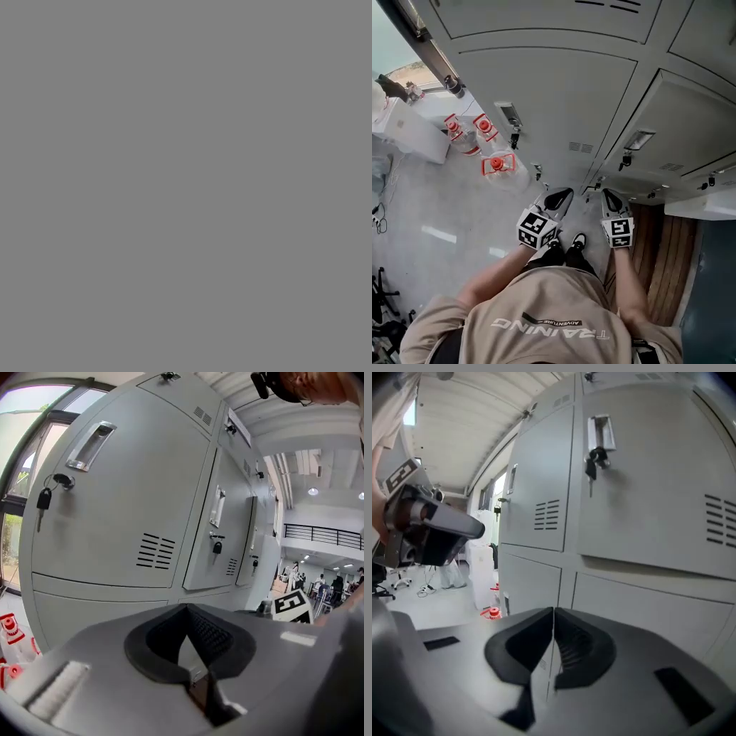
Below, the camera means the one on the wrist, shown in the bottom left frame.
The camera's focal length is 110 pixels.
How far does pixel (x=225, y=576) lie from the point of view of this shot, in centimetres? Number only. 35.1
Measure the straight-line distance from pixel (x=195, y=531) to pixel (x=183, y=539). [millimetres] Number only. 36
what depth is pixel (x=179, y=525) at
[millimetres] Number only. 216
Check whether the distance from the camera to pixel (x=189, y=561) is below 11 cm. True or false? false
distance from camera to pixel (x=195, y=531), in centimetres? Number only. 24.3
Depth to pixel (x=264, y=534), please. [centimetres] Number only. 59.1
